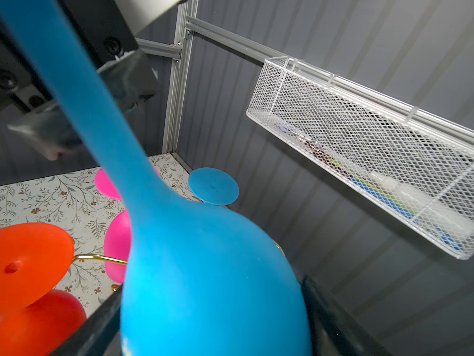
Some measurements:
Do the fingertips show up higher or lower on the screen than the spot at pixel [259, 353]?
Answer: Higher
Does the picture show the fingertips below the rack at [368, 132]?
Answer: Yes
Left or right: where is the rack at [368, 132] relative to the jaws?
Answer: Right
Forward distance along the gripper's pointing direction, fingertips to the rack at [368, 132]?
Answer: 27.2cm
